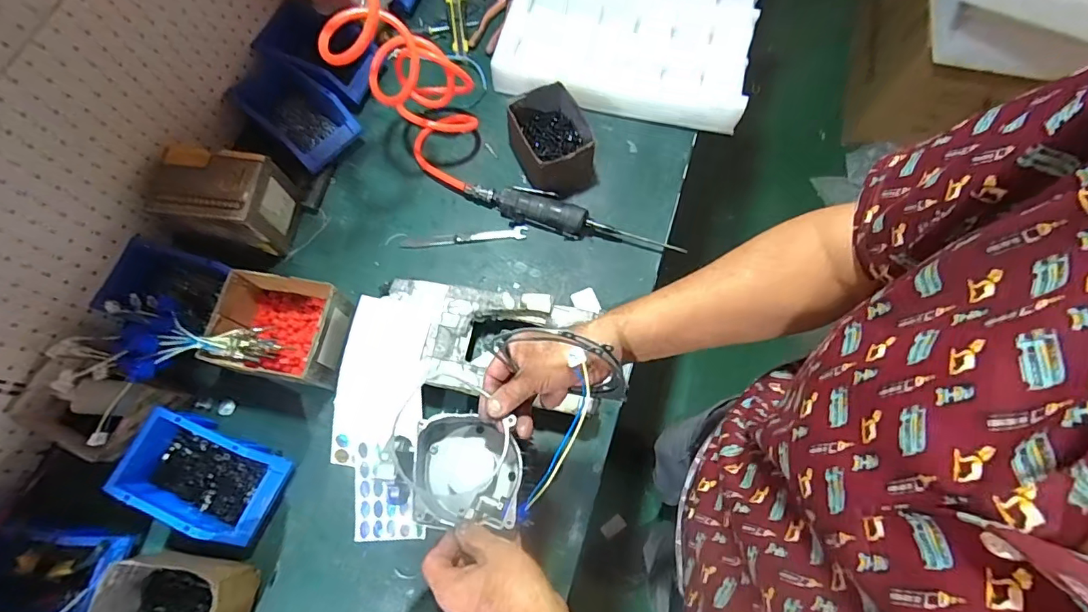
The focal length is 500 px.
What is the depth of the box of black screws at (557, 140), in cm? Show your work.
Edge pixels: (529, 91), (580, 193)
Real span across the view ≈ 18.7 cm
Apparent span = √((580 - 529)² + (193 - 91)²) = 114 px
Distance from the camera = focal length × real span / apparent span = 500 × 18.7 / 114 = 82.0 cm
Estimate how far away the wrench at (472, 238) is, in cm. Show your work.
Edge pixels: (400, 243), (527, 232)
Real span across the view ≈ 20.7 cm
Apparent span = √((527 - 400)² + (243 - 232)²) = 127 px
Distance from the camera = focal length × real span / apparent span = 500 × 20.7 / 127 = 81.5 cm
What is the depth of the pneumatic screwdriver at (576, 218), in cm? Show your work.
Edge pixels: (465, 192), (686, 250)
Real span across the view ≈ 37.0 cm
Apparent span = √((686 - 465)² + (250 - 192)²) = 228 px
Distance from the camera = focal length × real span / apparent span = 500 × 37.0 / 228 = 81.1 cm
